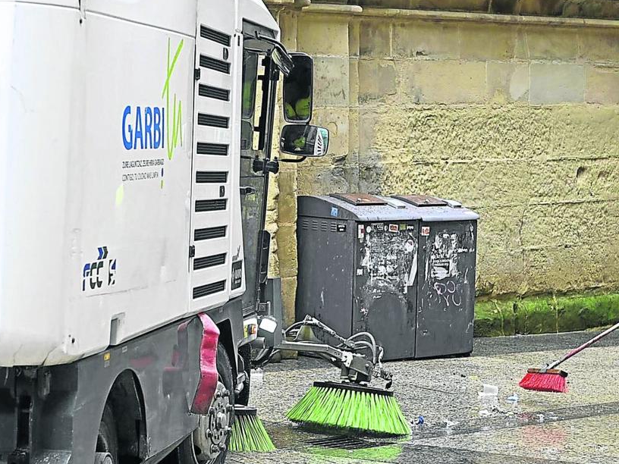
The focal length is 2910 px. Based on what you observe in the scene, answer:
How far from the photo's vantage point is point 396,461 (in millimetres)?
15280

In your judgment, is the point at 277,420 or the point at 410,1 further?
the point at 410,1

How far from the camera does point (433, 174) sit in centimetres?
2617

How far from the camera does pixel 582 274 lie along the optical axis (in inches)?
1139

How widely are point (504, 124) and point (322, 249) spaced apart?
4.74 metres

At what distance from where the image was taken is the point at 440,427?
17.6 meters

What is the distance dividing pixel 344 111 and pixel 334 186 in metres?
0.64

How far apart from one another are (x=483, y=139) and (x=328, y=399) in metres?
10.6

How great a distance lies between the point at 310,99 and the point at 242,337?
2.01 meters

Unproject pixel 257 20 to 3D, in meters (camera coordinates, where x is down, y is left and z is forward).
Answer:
(-1.04, 0.25, 14.23)

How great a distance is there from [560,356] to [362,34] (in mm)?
3340

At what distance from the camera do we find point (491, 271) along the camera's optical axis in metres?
27.2

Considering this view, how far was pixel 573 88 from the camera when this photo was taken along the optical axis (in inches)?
1124

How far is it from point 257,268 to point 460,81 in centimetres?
1161

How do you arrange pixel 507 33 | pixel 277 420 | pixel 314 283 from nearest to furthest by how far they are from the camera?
pixel 277 420 < pixel 314 283 < pixel 507 33

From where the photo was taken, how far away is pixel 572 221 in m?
28.7

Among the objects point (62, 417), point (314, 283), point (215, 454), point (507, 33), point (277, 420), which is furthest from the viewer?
point (507, 33)

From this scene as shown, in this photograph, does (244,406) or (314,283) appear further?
(314,283)

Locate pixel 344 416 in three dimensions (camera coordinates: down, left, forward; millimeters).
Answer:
(1045, -200, 16433)

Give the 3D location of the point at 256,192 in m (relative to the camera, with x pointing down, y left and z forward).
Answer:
(-0.20, 0.28, 15.02)

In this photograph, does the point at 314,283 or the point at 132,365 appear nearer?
the point at 132,365

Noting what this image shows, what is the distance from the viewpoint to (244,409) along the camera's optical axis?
14998mm

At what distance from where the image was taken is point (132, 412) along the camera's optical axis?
10941mm
